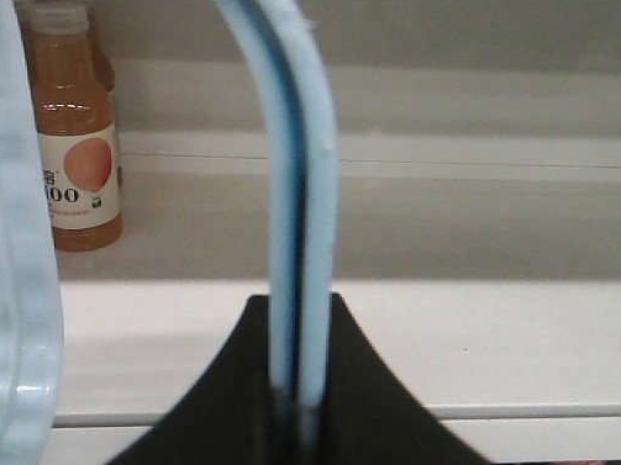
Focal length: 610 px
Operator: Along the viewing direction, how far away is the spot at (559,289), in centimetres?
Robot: Close to 49.4 centimetres.
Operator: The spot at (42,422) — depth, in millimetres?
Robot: Roughly 215 millimetres.
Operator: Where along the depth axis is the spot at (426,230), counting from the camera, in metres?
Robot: 0.558 metres.
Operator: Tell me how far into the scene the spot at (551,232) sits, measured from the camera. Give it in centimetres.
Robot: 57.3 centimetres from the camera.
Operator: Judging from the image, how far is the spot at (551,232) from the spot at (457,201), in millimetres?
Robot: approx 88 millimetres
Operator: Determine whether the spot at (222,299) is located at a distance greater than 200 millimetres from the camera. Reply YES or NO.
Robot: YES
